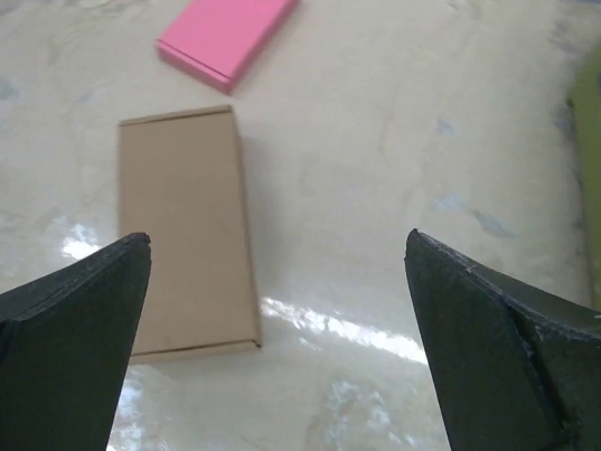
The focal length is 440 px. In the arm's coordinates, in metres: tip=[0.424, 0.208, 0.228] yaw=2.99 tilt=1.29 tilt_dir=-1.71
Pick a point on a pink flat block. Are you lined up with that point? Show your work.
Pink flat block: at (229, 20)
Spot straight below the gripper: (286, 319)
Offset right in the image ≈ -0.051 m
Offset up in the image ≈ 0.263 m
Image right, in the arm's axes = (cos(yaw), sin(yaw)) = (cos(2.99), sin(2.99)) = (-0.989, 0.151)
Image up, in the arm's axes = (-sin(yaw), cos(yaw)) = (-0.151, -0.989)
Move = offset right × image right + offset up × image up = -0.051 × (-0.989, 0.151) + 0.263 × (-0.151, -0.989) = (0.011, -0.268) m
Goal = tip + move = (0.424, 0.208) + (0.011, -0.268) = (0.435, -0.060) m
Length of the move = √(0.011² + (-0.268)²) = 0.268 m
Lined up (within 0.02 m)? 0.268 ≥ 0.02, so no
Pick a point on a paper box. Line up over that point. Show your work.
Paper box: at (187, 227)
Spot straight below the gripper: (286, 319)
Offset right in the image ≈ -0.069 m
Offset up in the image ≈ 0.056 m
Image right, in the arm's axes = (cos(yaw), sin(yaw)) = (cos(2.99), sin(2.99)) = (-0.989, 0.151)
Image up, in the arm's axes = (-sin(yaw), cos(yaw)) = (-0.151, -0.989)
Move = offset right × image right + offset up × image up = -0.069 × (-0.989, 0.151) + 0.056 × (-0.151, -0.989) = (0.060, -0.066) m
Goal = tip + move = (0.424, 0.208) + (0.060, -0.066) = (0.484, 0.142) m
Length of the move = √(0.060² + (-0.066)²) = 0.089 m
Lined up already (within 0.02 m)? 0.089 ≥ 0.02, so no
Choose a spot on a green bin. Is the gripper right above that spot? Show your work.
Green bin: at (595, 195)
Spot straight below the gripper: (286, 319)
Offset right in the image ≈ 0.233 m
Offset up in the image ≈ 0.083 m
Image right, in the arm's axes = (cos(yaw), sin(yaw)) = (cos(2.99), sin(2.99)) = (-0.989, 0.151)
Image up, in the arm's axes = (-sin(yaw), cos(yaw)) = (-0.151, -0.989)
Move = offset right × image right + offset up × image up = 0.233 × (-0.989, 0.151) + 0.083 × (-0.151, -0.989) = (-0.243, -0.047) m
Goal = tip + move = (0.424, 0.208) + (-0.243, -0.047) = (0.181, 0.161) m
Length of the move = √((-0.243)² + (-0.047)²) = 0.248 m
Lined up (within 0.02 m)? 0.248 ≥ 0.02, so no
